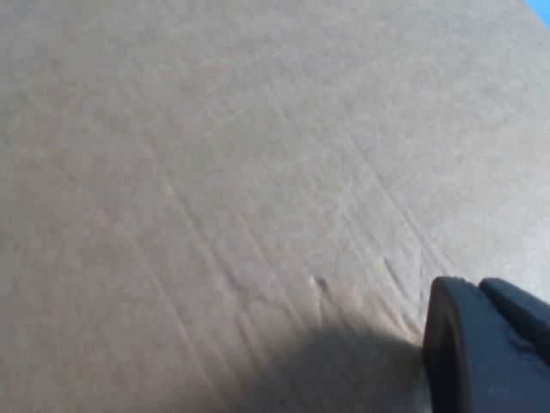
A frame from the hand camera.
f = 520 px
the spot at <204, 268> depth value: 11 cm
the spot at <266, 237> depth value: 12 cm
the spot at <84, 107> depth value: 12 cm
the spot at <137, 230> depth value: 11 cm
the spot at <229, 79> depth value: 14 cm
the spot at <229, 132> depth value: 13 cm
